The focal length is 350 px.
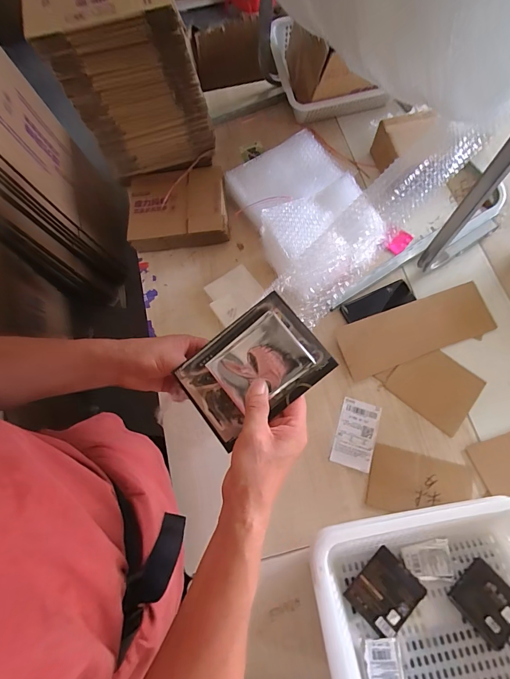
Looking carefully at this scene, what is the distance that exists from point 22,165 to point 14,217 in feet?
0.581

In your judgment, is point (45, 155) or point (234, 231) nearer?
point (234, 231)

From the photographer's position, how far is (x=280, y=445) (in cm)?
33.7

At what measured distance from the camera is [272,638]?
58.6cm

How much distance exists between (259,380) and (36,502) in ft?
0.734

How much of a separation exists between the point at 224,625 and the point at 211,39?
1.921 metres

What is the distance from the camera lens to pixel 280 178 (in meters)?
0.871

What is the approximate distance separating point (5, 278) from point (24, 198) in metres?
0.275

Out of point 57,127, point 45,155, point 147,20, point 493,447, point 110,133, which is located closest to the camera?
point 147,20

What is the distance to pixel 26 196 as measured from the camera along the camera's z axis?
3.746 ft

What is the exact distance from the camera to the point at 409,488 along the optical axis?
2.136ft

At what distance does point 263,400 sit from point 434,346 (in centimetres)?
52.9

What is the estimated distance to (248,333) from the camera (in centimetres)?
39.0

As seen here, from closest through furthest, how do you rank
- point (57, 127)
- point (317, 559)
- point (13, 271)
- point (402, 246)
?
1. point (317, 559)
2. point (402, 246)
3. point (13, 271)
4. point (57, 127)

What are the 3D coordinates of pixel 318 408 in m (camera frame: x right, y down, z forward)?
(0.130, 0.141, 0.708)

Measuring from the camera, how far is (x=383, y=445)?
2.225 ft

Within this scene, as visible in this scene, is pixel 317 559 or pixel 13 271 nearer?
pixel 317 559

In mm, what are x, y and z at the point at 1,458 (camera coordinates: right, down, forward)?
(-195, 91, 266)

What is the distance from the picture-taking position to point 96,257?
1.519 metres

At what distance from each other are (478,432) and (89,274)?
1490 millimetres

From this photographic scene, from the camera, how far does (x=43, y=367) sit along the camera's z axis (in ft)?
1.317

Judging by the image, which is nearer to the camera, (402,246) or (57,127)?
(402,246)

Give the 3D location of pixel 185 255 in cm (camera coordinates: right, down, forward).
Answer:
(-17.2, -20.7, 84.7)
